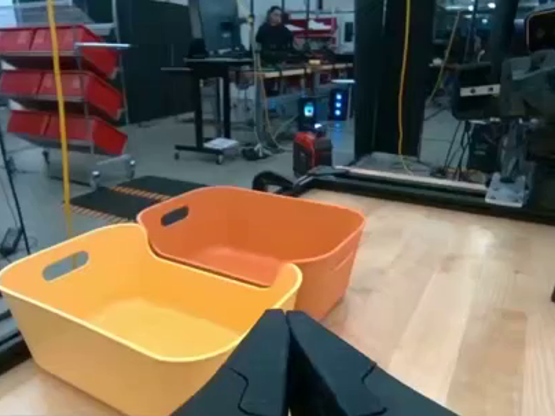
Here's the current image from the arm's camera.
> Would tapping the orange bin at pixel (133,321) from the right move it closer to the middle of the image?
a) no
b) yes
a) no
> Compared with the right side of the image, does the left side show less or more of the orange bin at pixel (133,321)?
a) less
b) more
b) more
